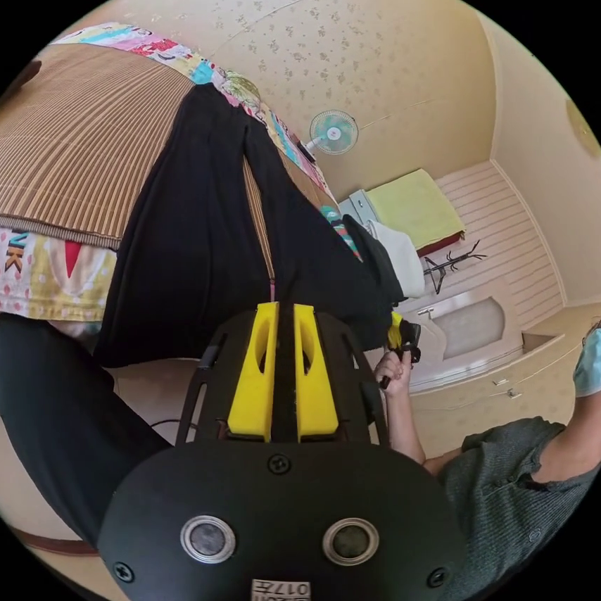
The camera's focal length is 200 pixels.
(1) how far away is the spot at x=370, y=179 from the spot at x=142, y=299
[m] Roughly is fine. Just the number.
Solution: 3.3
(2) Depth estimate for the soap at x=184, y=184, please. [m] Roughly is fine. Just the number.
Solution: not in this picture
